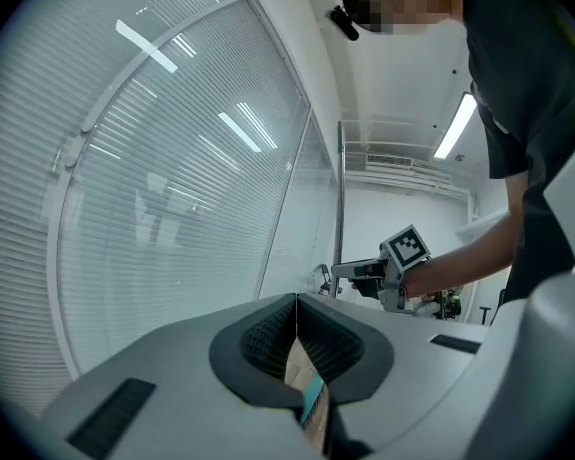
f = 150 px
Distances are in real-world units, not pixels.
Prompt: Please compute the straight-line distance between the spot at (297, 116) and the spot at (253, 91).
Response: approx 560mm

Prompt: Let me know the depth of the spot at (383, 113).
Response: Approximately 1892mm.

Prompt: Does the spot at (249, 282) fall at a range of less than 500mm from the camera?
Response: No.

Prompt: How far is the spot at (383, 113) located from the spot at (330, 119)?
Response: Around 1114mm, point to point.

